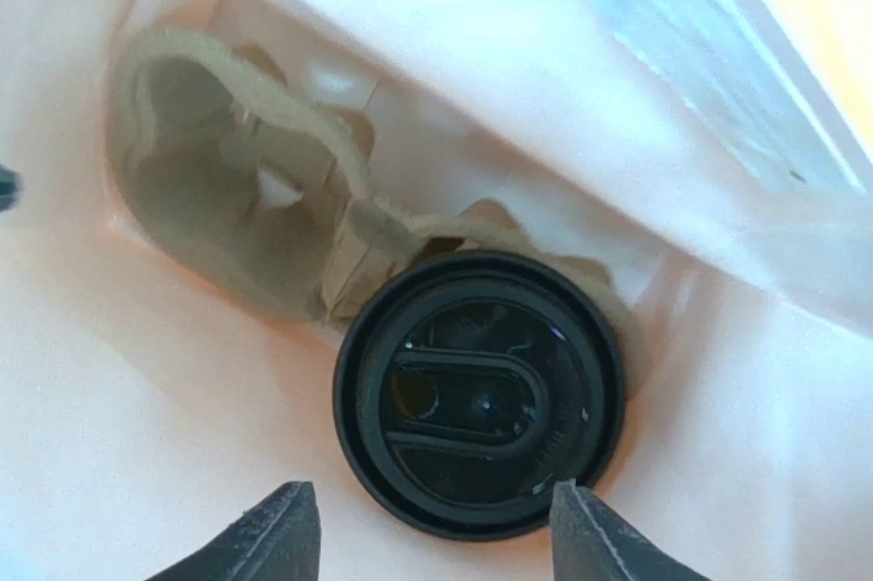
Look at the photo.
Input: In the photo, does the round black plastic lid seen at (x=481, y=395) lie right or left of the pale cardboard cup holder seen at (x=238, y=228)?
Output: right
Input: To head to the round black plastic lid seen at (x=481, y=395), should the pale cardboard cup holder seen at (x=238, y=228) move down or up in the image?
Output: down
